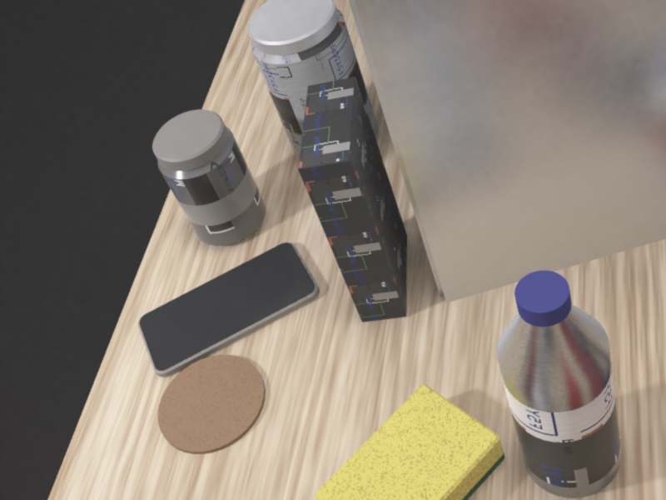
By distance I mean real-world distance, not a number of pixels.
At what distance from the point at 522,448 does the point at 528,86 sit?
0.24 metres

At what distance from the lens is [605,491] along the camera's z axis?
628mm

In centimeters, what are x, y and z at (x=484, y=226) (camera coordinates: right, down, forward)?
(11.4, -1.8, 71.1)

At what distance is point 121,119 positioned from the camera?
2.23 meters

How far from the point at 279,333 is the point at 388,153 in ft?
0.72

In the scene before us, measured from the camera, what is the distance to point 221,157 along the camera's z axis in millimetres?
817

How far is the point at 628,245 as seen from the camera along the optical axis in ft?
2.46

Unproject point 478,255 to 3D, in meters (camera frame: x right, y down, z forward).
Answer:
(0.113, 0.004, 0.733)

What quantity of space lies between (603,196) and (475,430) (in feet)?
0.67

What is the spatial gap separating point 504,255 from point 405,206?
0.469 feet

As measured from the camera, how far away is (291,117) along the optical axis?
2.863ft

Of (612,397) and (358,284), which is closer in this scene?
(612,397)

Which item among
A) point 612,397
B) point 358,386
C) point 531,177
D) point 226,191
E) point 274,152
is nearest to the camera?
point 612,397

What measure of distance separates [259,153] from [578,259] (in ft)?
1.17

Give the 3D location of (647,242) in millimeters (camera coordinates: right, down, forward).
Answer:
(250, -6, 750)

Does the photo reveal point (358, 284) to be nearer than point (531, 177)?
No

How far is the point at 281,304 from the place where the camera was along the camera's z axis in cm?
80.6

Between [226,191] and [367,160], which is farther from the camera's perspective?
[226,191]

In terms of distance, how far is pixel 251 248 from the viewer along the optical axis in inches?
34.37

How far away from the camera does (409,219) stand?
84.2 cm

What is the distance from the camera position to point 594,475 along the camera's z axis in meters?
0.61

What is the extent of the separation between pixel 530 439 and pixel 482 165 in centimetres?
19.5

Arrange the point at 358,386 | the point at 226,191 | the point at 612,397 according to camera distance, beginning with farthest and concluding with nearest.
the point at 226,191 → the point at 358,386 → the point at 612,397
